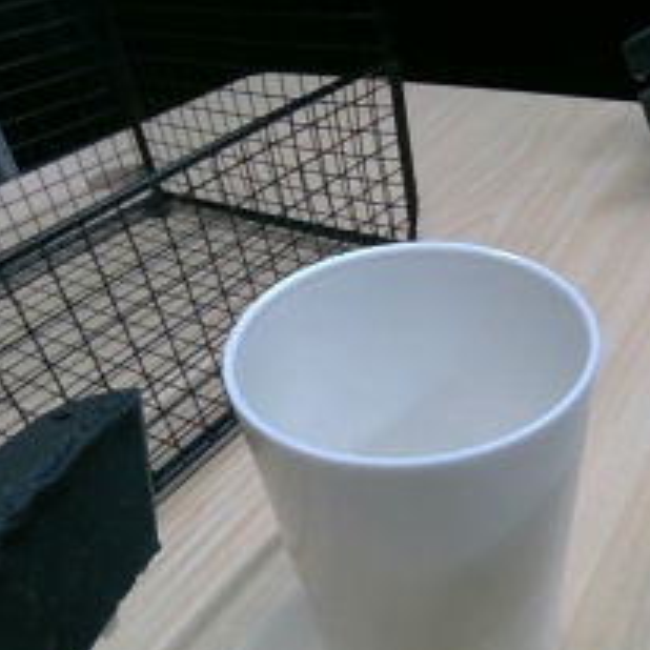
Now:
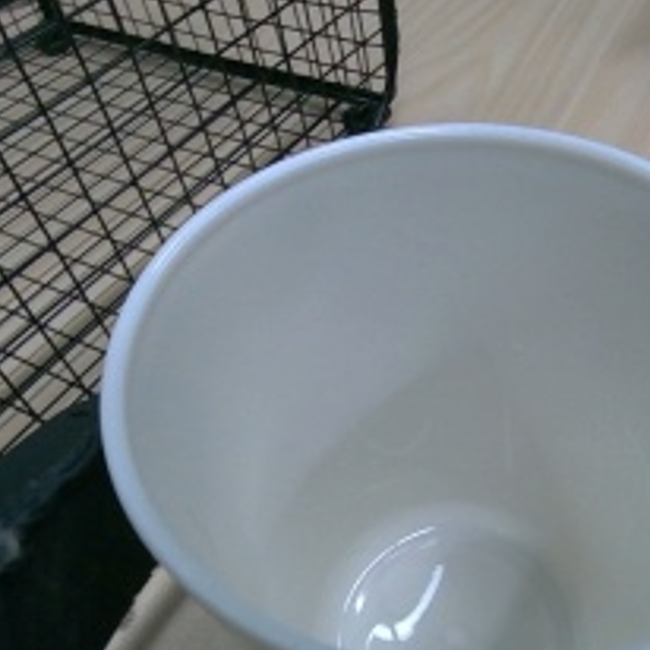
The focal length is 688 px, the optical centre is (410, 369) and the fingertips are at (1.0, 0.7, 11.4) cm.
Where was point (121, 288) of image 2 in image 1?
[186, 395]
